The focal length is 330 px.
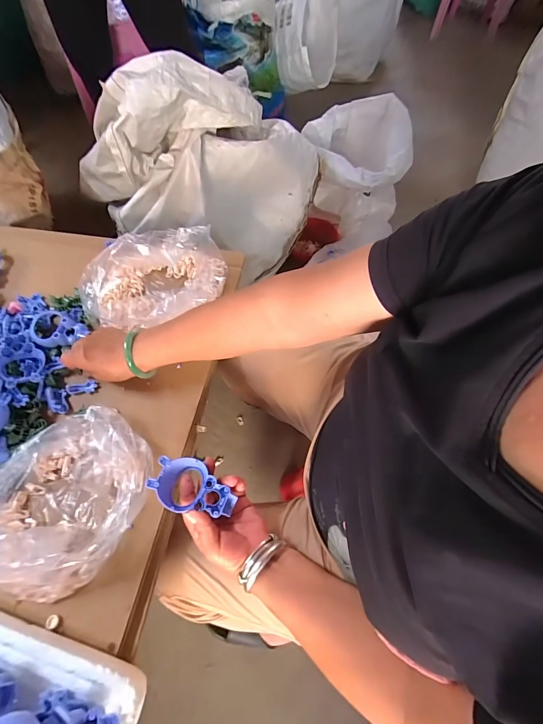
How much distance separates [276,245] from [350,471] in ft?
2.51

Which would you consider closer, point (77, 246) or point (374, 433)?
point (374, 433)

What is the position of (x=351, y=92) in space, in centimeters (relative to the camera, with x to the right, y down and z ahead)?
(39.9, -134.6, 166.8)

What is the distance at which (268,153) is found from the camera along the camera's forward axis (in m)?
0.81

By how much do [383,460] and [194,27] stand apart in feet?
4.95

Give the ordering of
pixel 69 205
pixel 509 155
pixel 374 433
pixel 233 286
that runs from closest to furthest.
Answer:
pixel 374 433
pixel 233 286
pixel 509 155
pixel 69 205

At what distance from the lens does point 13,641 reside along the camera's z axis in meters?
0.33

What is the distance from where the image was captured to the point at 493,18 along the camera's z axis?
5.490 feet

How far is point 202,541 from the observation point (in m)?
0.38

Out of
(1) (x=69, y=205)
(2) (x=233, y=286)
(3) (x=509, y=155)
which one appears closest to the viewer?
(2) (x=233, y=286)

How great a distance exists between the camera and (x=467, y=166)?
1255 mm

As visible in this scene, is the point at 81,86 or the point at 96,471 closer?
the point at 96,471

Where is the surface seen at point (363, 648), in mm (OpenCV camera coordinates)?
(81, 252, 293)

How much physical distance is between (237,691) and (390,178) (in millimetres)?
1272

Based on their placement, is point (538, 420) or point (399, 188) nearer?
point (538, 420)

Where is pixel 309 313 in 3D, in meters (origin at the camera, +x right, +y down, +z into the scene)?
(0.038, -0.048, 0.331)

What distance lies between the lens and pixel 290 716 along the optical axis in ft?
2.14

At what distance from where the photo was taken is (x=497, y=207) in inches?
8.24

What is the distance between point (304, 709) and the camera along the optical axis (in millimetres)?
658

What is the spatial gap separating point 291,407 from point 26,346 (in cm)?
41.6

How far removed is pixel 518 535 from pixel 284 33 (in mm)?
1696

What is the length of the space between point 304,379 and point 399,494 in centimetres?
30.1

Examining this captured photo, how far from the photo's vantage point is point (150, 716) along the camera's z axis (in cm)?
64.3
